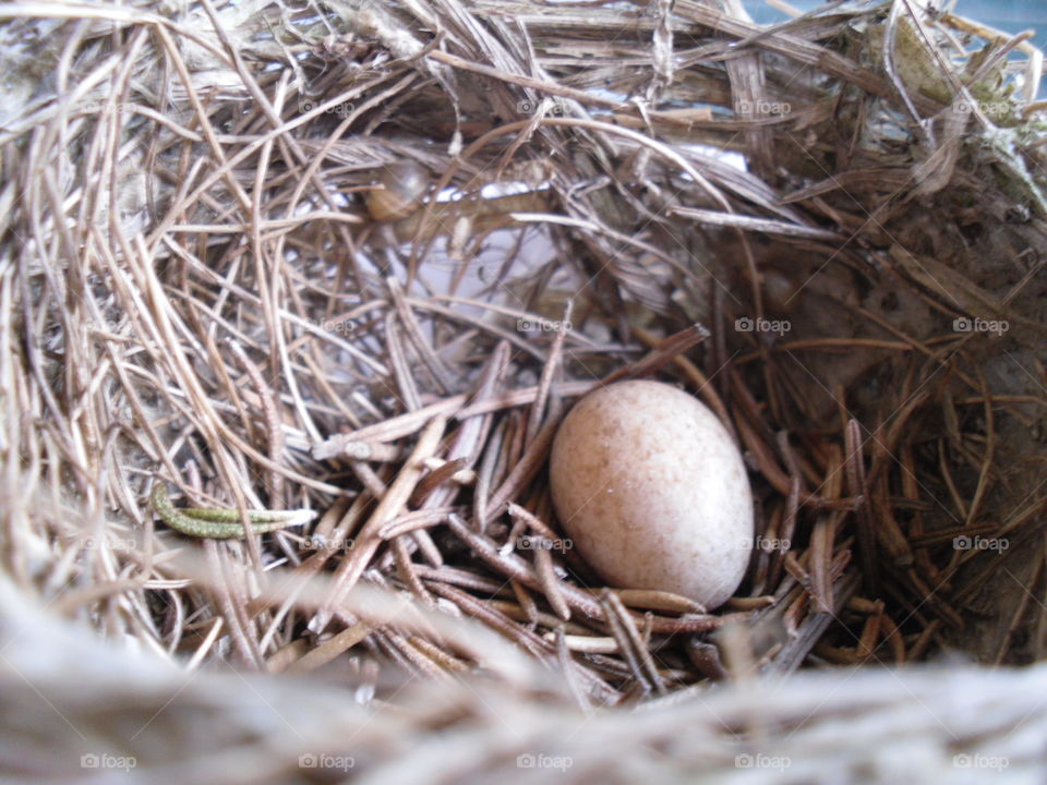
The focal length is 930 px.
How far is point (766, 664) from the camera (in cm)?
6.3
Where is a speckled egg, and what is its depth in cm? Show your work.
Pixel: (652, 492)
Opposite edges: (587, 396), (729, 596)
Size in the image = √((729 − 587)² + (596 − 396)²) = 245 px
Actual size ≈ 1.8 cm
Distance = focal length × actual size / size in the image = 930 × 1.8 / 245 = 6.8 cm
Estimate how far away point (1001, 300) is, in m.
0.069
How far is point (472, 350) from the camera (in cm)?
8.5
